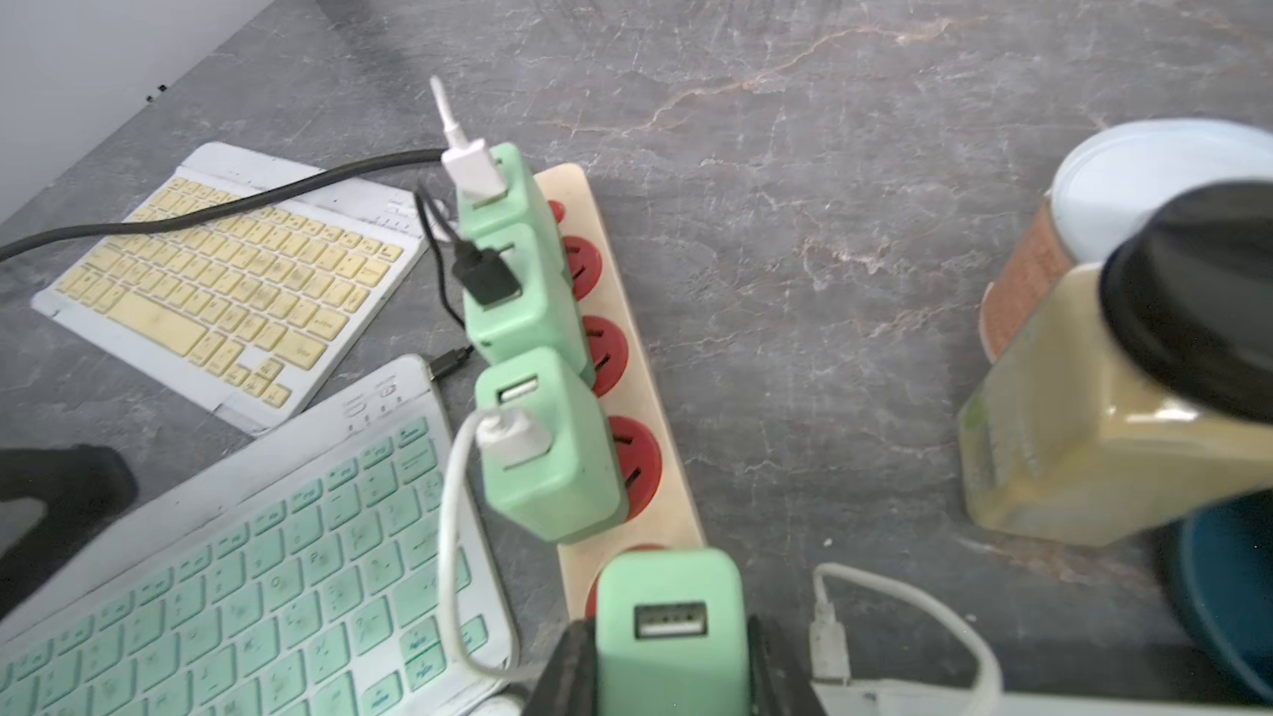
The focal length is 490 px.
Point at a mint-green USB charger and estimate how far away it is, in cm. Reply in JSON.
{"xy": [675, 673], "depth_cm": 8.0}
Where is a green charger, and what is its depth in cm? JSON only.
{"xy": [528, 322], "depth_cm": 14.2}
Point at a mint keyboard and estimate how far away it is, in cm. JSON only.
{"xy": [229, 670], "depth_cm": 18.4}
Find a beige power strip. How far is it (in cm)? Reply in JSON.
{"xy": [665, 526], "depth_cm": 15.8}
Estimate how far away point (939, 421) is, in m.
0.187
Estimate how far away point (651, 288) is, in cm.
24.1
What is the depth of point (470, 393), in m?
0.231
